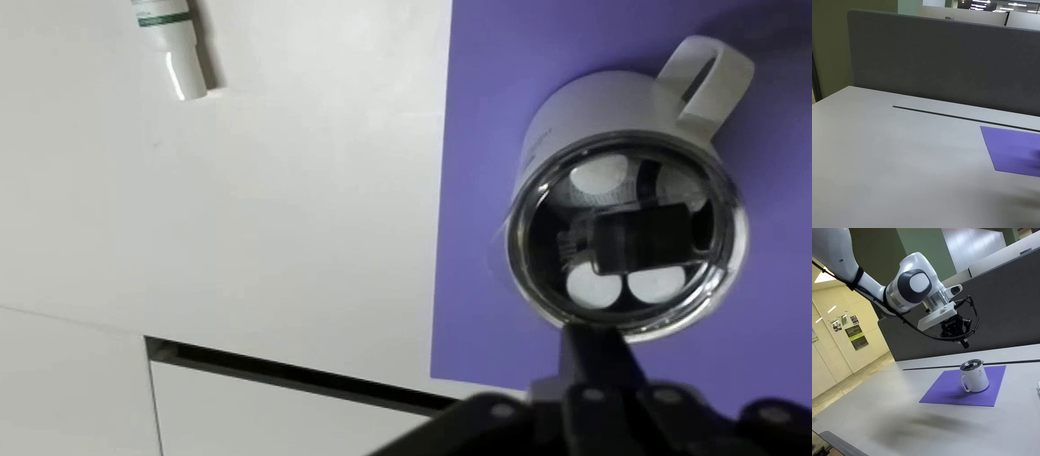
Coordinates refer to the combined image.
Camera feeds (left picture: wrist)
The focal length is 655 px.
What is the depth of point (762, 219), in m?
0.323
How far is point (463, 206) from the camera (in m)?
0.339
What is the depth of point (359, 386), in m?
0.426
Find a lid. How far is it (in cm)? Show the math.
Pixel: (548, 229)
Edge pixels: (511, 211), (744, 256)
Apparent span = √((744 - 511)² + (256 - 211)²) = 237 px
Actual span ≈ 8.4 cm
Depth = focal length × actual span / apparent span = 655 × 8.4 / 237 = 23.2 cm
